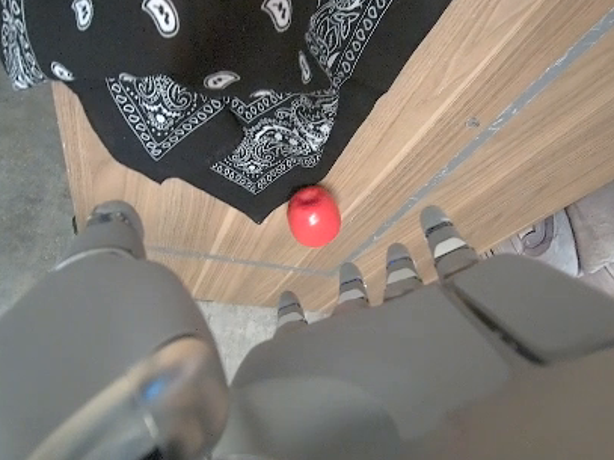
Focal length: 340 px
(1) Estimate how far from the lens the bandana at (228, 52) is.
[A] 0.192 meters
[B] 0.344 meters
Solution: A
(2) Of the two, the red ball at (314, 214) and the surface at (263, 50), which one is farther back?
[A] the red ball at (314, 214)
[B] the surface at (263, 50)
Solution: A
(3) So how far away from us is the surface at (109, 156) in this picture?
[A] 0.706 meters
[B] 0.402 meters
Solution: B
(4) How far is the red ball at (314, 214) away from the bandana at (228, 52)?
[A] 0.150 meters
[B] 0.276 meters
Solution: B
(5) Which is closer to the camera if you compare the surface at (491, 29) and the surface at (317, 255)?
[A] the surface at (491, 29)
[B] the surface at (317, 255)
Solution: A
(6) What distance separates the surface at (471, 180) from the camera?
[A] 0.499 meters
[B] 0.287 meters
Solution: A
